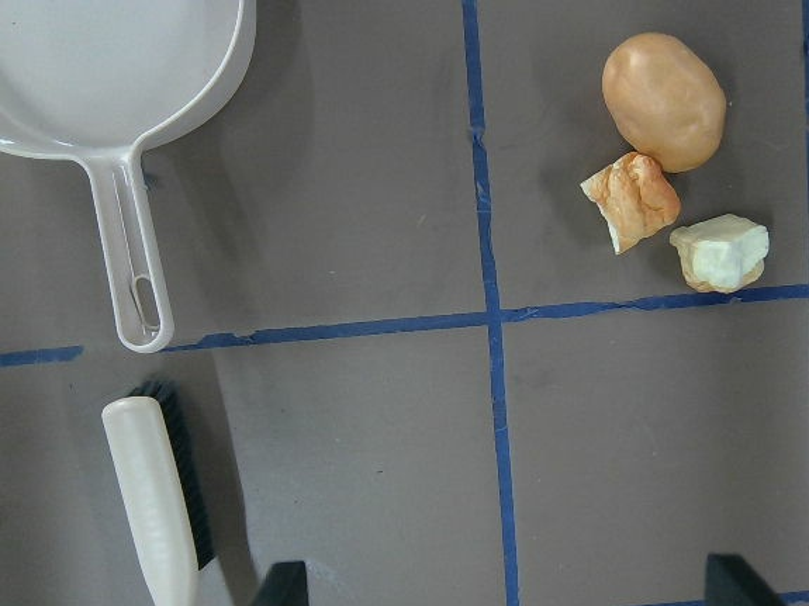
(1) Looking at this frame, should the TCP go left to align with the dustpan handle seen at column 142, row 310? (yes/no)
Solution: Yes
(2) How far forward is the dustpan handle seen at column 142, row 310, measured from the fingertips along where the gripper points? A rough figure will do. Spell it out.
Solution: Ten inches
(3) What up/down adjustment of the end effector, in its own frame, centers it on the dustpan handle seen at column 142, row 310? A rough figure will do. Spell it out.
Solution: Two inches up
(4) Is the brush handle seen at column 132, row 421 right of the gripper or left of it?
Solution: Left
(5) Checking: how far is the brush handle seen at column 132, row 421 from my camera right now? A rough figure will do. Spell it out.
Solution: Seventeen inches
